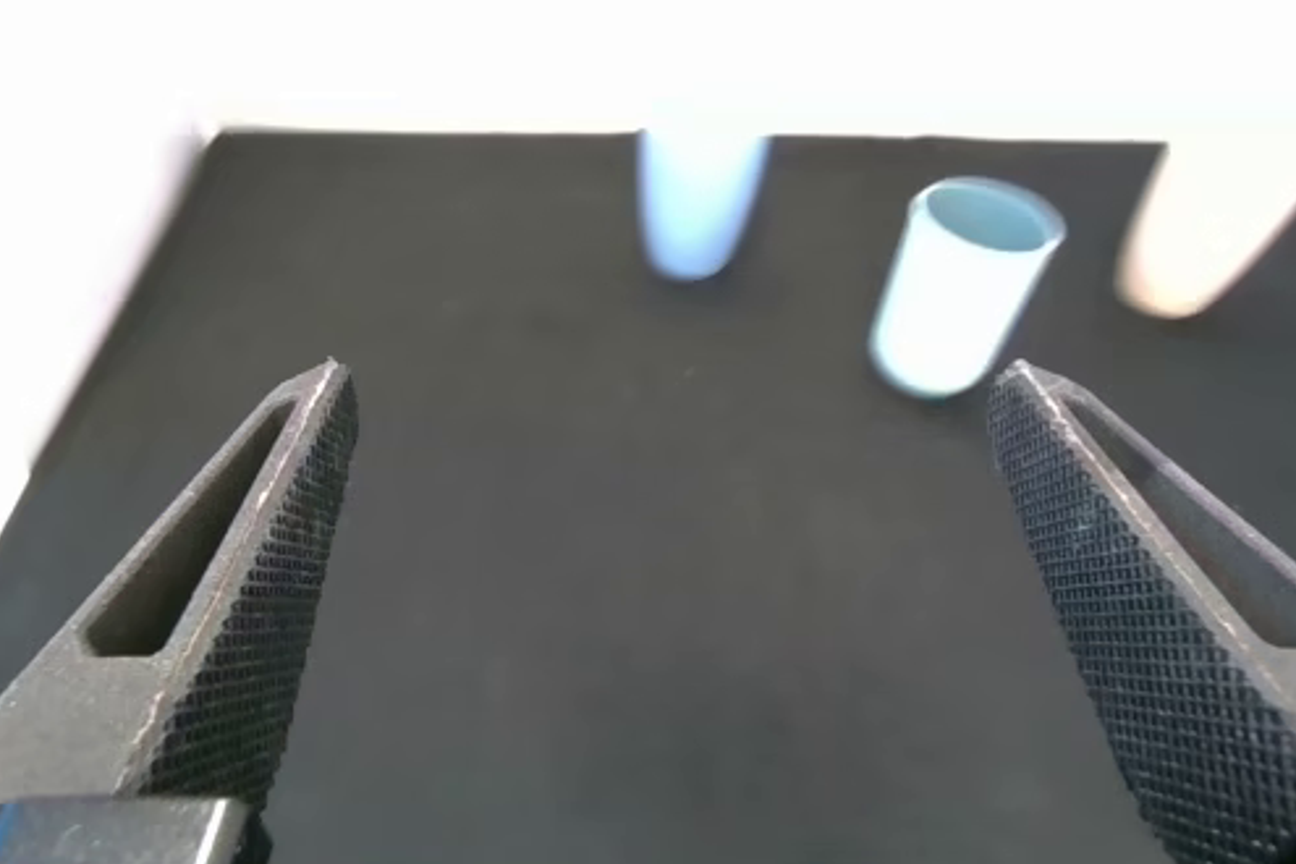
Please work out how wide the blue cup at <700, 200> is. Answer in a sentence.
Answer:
To grasp the blue cup at <700, 200>, the gripper must open about 6.9 cm.
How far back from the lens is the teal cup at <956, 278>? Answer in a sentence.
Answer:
The camera is separated from the teal cup at <956, 278> by 41.5 cm.
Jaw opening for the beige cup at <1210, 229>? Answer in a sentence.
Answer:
The width across the beige cup at <1210, 229> works out to 7.9 cm.
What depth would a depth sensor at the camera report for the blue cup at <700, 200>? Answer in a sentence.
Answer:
The distance between the camera and the blue cup at <700, 200> comes out to 50.1 cm.
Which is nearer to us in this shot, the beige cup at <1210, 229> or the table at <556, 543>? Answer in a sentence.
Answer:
When the beige cup at <1210, 229> and the table are compared by distance to the camera, the closer is the table.
